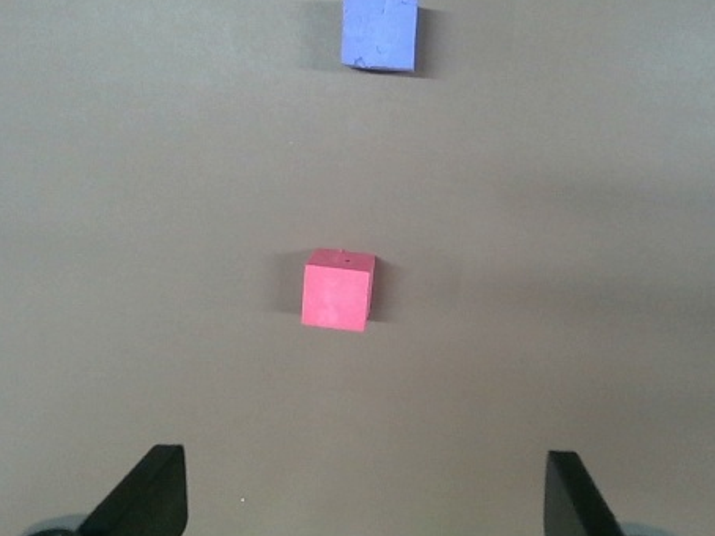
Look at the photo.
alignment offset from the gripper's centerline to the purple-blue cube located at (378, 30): left 1.2 cm / up 21.7 cm
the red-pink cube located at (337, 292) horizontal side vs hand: left
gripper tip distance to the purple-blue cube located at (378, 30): 42.3 cm
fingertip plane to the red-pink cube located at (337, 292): 40.1 cm
